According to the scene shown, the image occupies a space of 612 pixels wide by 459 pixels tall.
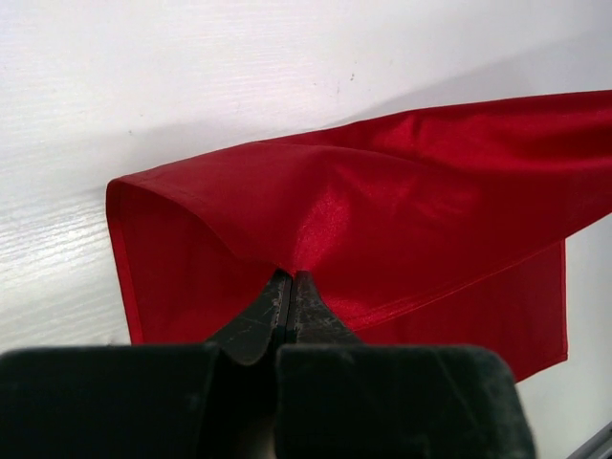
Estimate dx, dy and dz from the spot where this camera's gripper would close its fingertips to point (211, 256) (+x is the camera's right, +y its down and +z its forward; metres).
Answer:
(-0.061, -0.001, 0.108)

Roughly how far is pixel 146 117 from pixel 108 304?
0.425 feet

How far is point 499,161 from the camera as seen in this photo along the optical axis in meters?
0.313

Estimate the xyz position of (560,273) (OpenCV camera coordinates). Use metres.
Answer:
(0.301, 0.046, 0.442)

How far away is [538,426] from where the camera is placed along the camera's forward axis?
452mm

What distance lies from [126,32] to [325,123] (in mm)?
153

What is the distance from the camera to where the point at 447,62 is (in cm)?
35.4

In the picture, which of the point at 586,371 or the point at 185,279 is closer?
the point at 185,279

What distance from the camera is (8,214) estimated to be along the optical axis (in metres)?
0.225

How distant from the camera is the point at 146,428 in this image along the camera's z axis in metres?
0.029

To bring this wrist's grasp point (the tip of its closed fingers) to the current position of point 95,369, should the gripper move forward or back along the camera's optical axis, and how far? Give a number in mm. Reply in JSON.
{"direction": "back", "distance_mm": 117}

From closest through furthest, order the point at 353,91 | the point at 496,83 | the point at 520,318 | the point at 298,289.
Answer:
1. the point at 298,289
2. the point at 353,91
3. the point at 496,83
4. the point at 520,318

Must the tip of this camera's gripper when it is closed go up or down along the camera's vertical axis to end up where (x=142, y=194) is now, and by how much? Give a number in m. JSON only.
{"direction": "up", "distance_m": 0.043}

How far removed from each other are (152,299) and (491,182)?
0.279 metres

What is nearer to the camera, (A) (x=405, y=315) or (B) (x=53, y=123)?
(B) (x=53, y=123)

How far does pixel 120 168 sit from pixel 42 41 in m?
0.085

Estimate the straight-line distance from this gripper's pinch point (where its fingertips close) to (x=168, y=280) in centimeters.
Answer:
14.0

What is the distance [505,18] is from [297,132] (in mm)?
269

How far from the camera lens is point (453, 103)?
0.360m

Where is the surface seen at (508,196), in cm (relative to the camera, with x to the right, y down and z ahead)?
(16.7, -3.2, 31.2)

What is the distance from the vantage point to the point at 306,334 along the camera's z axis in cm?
8.2

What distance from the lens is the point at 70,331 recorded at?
244 mm

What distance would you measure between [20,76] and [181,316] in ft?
0.580

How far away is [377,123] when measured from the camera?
0.315 metres

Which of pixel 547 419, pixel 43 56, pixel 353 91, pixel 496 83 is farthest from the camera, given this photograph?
pixel 547 419

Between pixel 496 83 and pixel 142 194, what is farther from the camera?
pixel 496 83

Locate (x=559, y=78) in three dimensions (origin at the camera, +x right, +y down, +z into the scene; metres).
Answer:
(0.287, -0.178, 0.423)
